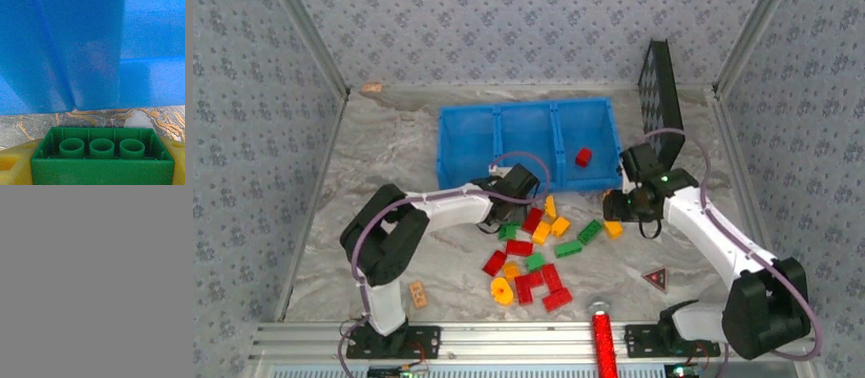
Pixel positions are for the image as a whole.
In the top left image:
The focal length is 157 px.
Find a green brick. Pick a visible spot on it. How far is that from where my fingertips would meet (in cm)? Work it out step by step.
Where the fingertips would meet: at (100, 148), depth: about 9.3 cm
Green brick: at (101, 146), depth: about 8.5 cm
Forward = object depth - fingertip depth = 8.5 - 9.3 = -0.8 cm
Right of the fingertips: about 0.0 cm
Down from the fingertips: about -0.4 cm
Total distance = sqrt(forward^2 + right^2 + down^2) = sqrt((-0.8)^2 + 0.0^2 + (-0.4)^2) = 0.9 cm
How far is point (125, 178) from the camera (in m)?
0.069
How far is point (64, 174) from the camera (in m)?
0.069
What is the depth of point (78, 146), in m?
0.085
